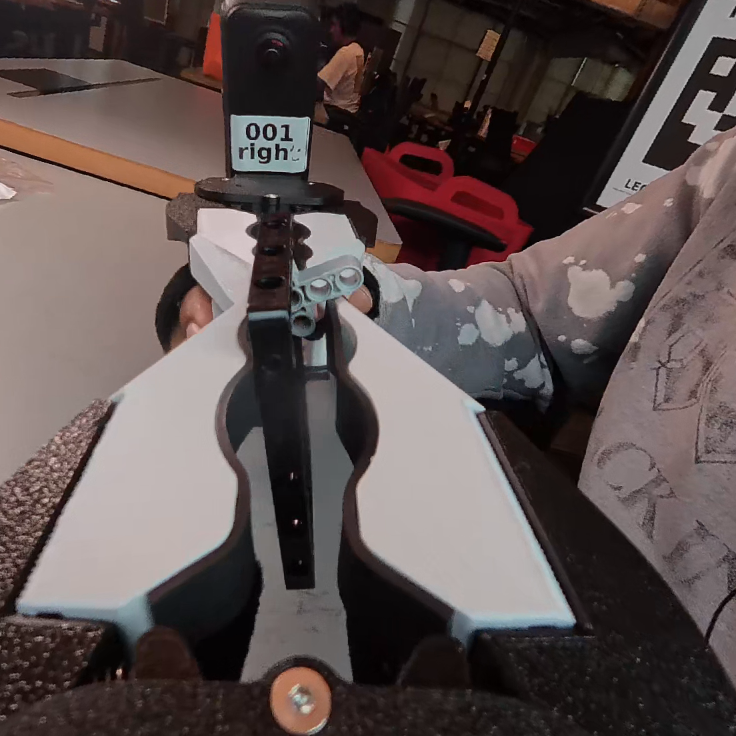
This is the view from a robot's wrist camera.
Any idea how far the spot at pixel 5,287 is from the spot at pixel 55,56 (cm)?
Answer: 431.2
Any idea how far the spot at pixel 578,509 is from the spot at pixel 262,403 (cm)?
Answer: 6.4
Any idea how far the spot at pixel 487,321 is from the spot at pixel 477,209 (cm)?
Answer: 76.7
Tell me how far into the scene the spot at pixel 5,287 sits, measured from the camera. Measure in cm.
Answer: 36.7
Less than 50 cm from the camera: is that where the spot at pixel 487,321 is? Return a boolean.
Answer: True
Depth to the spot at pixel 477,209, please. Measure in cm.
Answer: 111.4
